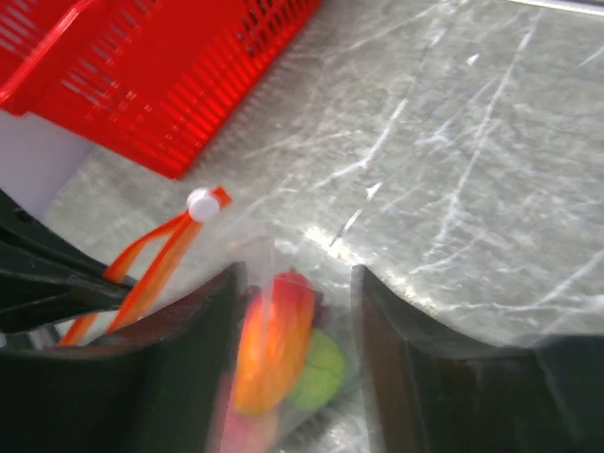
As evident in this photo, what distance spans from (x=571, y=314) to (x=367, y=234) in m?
0.20

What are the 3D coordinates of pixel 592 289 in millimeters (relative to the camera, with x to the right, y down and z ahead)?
(244, 53, 309)

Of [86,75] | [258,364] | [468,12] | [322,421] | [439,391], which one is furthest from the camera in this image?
[468,12]

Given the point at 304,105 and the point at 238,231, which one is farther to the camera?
the point at 304,105

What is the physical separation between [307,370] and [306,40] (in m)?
0.47

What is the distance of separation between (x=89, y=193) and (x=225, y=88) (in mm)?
312

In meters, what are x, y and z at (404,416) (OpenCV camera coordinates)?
(0.018, 0.033, 0.064)

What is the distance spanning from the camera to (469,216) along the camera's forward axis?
373mm

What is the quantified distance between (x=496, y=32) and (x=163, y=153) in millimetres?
442

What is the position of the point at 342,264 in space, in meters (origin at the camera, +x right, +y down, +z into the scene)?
(0.044, 0.042, 0.410)

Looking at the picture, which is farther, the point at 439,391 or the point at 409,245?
the point at 409,245

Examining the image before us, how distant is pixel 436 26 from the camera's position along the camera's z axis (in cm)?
47.4

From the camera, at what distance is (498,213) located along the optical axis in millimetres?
362

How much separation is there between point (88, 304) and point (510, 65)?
0.47 meters

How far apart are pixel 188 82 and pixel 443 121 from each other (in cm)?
31.6

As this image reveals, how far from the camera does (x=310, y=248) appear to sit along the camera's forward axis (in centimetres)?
43.3

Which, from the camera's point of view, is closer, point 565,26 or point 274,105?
point 565,26

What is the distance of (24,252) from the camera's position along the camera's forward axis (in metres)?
0.20

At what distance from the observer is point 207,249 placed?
0.50 metres

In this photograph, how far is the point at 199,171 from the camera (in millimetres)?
554

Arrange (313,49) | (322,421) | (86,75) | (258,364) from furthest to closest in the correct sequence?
(313,49), (86,75), (322,421), (258,364)

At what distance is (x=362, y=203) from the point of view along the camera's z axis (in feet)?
1.40

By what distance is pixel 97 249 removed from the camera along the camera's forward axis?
1.920ft
